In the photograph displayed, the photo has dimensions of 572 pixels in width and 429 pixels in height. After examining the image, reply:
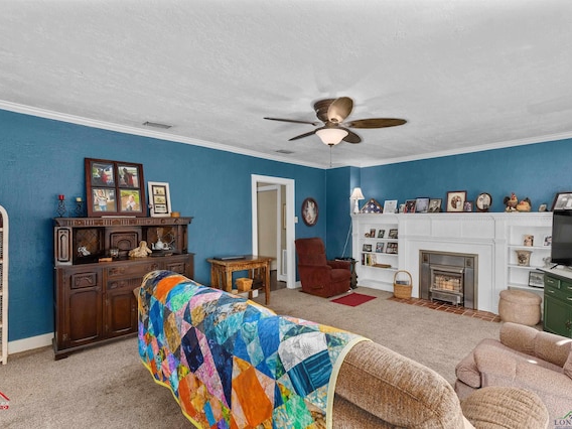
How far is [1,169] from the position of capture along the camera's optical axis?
3.01 m

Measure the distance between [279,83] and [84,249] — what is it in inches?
111

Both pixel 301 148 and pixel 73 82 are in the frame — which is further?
pixel 301 148

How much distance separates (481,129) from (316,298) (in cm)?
346

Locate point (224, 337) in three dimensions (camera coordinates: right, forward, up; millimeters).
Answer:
(-285, 1424, -565)

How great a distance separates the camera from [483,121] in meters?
3.71

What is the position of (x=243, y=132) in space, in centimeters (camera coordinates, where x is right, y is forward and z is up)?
(-57, 411, 108)

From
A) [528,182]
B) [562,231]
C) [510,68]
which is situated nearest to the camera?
[510,68]

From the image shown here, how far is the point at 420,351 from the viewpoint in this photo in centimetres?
326

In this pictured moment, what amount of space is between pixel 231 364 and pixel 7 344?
297cm

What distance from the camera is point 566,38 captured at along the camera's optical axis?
1979 millimetres

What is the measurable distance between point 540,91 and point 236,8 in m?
2.76

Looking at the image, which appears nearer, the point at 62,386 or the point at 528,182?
the point at 62,386

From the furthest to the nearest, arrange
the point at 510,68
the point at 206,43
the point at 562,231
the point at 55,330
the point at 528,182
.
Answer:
the point at 528,182
the point at 562,231
the point at 55,330
the point at 510,68
the point at 206,43

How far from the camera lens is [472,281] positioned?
492cm

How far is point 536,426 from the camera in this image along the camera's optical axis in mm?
1206

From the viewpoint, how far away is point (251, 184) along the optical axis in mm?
5287

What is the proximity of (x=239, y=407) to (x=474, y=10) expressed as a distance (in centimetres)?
229

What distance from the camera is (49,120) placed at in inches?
130

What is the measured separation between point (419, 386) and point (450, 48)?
212 cm

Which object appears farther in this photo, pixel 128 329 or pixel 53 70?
pixel 128 329

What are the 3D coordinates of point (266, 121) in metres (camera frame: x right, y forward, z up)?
(-0.23, 3.61, 1.08)

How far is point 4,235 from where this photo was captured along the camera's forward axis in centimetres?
284
